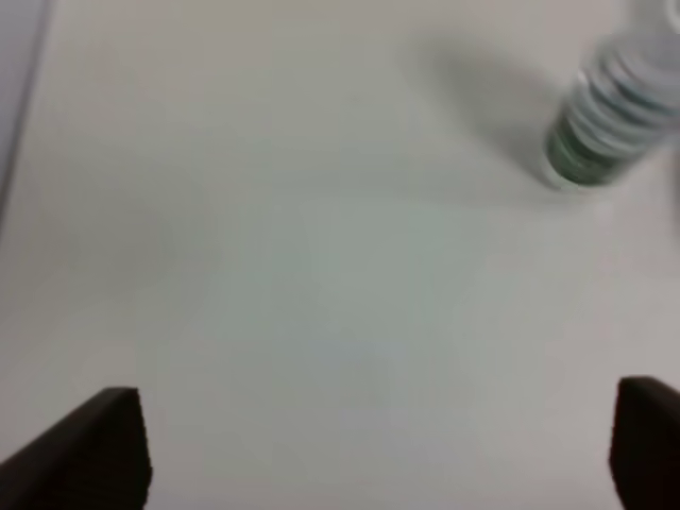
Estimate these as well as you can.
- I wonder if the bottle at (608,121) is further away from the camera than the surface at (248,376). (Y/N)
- N
